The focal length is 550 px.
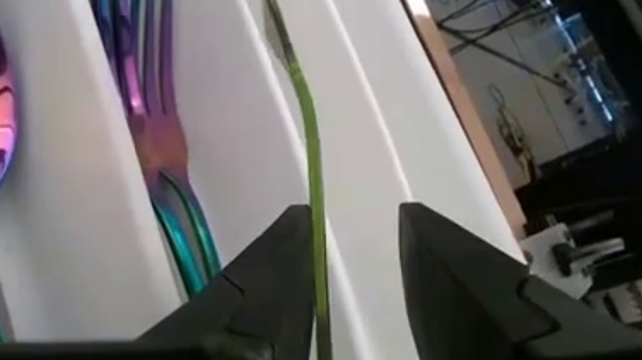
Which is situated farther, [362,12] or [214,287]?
[362,12]

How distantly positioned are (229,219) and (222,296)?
0.104 m

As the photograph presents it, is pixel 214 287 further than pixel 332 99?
No

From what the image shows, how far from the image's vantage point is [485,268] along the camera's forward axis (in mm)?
78

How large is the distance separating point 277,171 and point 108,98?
0.062m

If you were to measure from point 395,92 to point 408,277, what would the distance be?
0.149m

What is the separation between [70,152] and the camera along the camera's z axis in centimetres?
11.2

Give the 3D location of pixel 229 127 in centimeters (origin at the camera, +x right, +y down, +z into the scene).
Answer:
(-2.8, -1.6, 16.8)

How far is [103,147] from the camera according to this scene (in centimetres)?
11.0

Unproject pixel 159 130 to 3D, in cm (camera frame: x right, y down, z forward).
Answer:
(-4.9, -1.5, 16.5)

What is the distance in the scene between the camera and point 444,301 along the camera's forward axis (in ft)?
0.269

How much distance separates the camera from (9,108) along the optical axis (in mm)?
115

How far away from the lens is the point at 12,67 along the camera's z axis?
0.116 metres

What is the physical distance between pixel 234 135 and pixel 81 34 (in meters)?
0.063

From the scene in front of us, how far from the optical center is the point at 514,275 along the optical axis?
0.249 feet

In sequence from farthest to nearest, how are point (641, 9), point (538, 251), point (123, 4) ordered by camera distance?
point (641, 9), point (538, 251), point (123, 4)

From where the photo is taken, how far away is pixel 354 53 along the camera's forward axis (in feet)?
0.707
